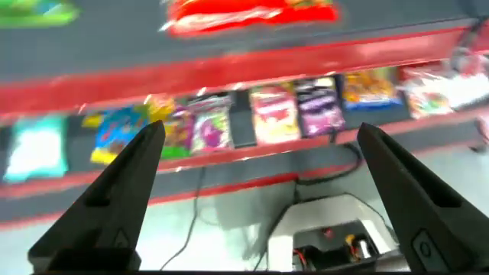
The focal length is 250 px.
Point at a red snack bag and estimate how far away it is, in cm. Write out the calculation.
Location: (199, 16)
Edges: (169, 17), (338, 17)
Apparent size = 338 − 169 = 169 px
True size ≈ 18.2 cm
Depth = focal length × true size / apparent size = 250 × 18.2 / 169 = 26.9 cm
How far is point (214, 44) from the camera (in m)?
0.267
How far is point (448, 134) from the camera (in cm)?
115.0
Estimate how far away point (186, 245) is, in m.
1.076
